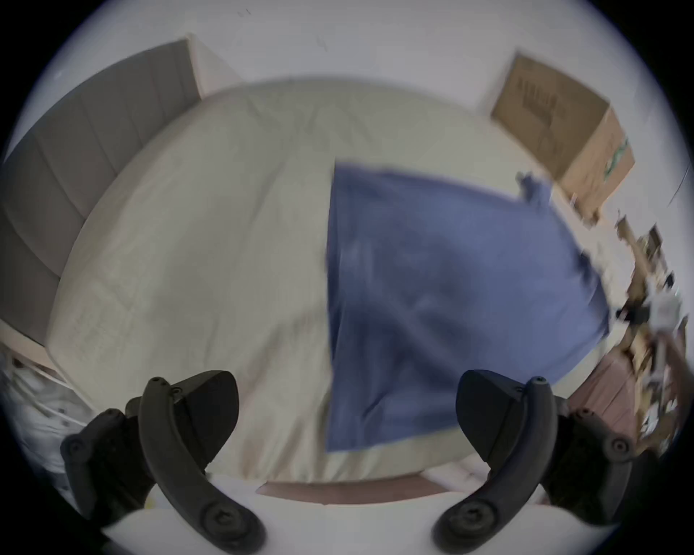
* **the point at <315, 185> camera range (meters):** 0.25
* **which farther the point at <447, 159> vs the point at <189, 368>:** point at <447, 159>
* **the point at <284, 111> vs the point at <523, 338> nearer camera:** point at <523, 338>
